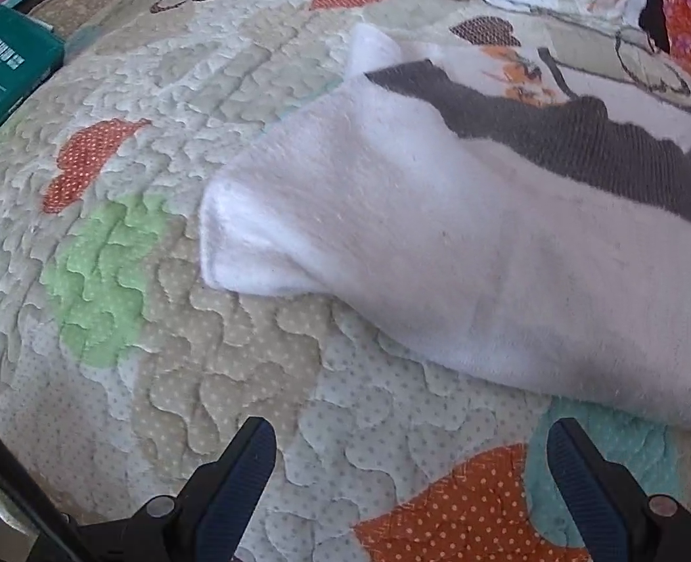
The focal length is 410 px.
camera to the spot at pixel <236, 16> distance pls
The spot at pixel <236, 16> lies at roughly 346 millimeters from the camera.

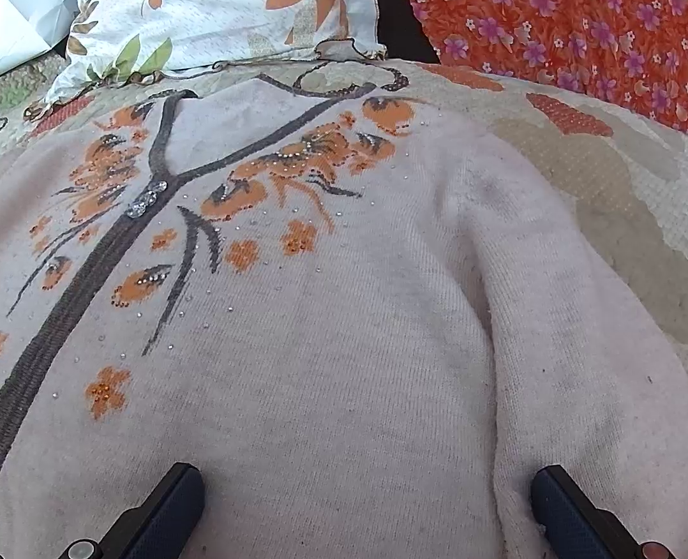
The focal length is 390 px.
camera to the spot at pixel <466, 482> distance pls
The spot at pixel <466, 482> lies at roughly 96 millimeters from the camera.

